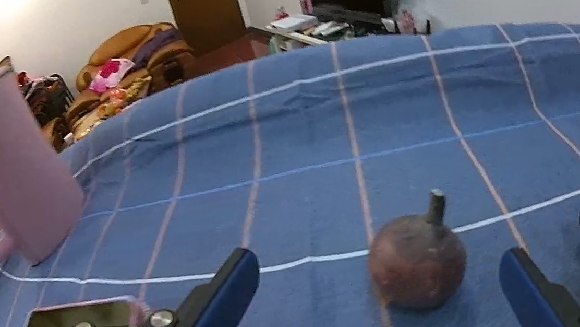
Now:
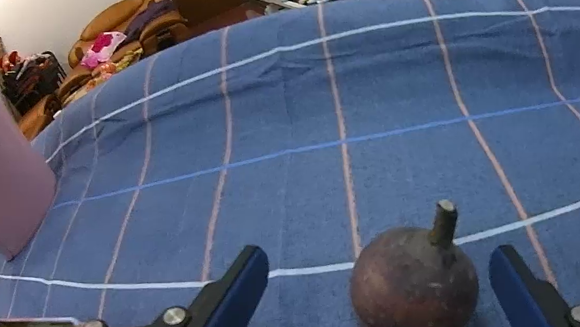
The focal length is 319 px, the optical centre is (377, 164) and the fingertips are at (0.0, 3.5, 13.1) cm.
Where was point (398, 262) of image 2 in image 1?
[402, 236]
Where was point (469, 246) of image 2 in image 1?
[460, 234]
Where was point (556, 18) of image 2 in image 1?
[536, 47]
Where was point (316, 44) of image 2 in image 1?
[332, 77]
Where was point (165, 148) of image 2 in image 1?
[196, 165]
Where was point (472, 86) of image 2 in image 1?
[464, 110]
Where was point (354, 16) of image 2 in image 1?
[362, 53]
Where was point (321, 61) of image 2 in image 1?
[336, 92]
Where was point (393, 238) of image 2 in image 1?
[397, 223]
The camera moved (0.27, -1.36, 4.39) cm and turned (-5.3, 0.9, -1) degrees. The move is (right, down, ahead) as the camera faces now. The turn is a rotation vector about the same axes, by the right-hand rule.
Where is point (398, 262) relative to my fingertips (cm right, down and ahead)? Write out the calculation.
Same point in image 1: (402, 236)
Lens distortion: small
With the camera's turn undone = (402, 236) rotated by (5.3, -0.9, 1) degrees = (396, 206)
Shift in y = 206 - 262 = -56 px
Pixels from centre = 206 - 164 = 42 px
Depth = (focal length * move down - pixels from centre * move ahead) / shift = (319 * (-1.36) - 42 * 4.39) / (-56) = (-433.84 - 184.38) / (-56) = -618.22 / (-56) = 11.0 cm
Right of the camera = (x - centre x) * depth / focal length = (398 - 377) * 11.0 / 319 = 0.7 cm
Down from the camera = (y - centre y) * depth / focal length = (262 - 164) * 11.0 / 319 = 3.4 cm
Offset = (right, down, depth) - fingertips = (0.7, 3.4, 11.0) - (0.0, 3.5, 13.1) = (0.7, -0.1, -2.1) cm
Is that point where the fingertips would close? yes
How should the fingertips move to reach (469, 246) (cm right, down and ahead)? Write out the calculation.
Same point in image 1: (460, 234)
Lens distortion: small
With the camera's turn undone = (460, 234) rotated by (5.3, -0.9, 1) degrees = (452, 205)
Shift in y = 205 - 246 = -41 px
Pixels from centre = 205 - 164 = 41 px
Depth = (focal length * move down - pixels from centre * move ahead) / shift = (319 * (-1.36) - 41 * 4.39) / (-41) = (-433.84 - 179.99) / (-41) = -613.83 / (-41) = 15.0 cm
Right of the camera: about 4.5 cm
Down from the camera: about 4.1 cm
Offset = (right, down, depth) - fingertips = (4.5, 4.1, 15.0) - (0.0, 3.5, 13.1) = (4.5, 0.6, 1.9) cm
Is that point where the fingertips would close? no
